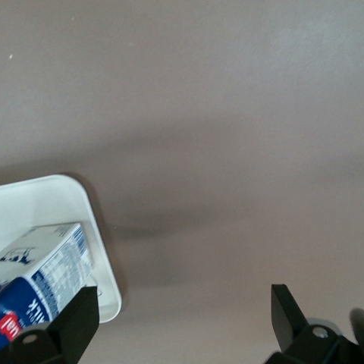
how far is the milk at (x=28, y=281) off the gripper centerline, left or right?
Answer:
15.4 cm to the left.
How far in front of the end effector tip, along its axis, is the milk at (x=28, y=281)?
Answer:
10.7 cm.
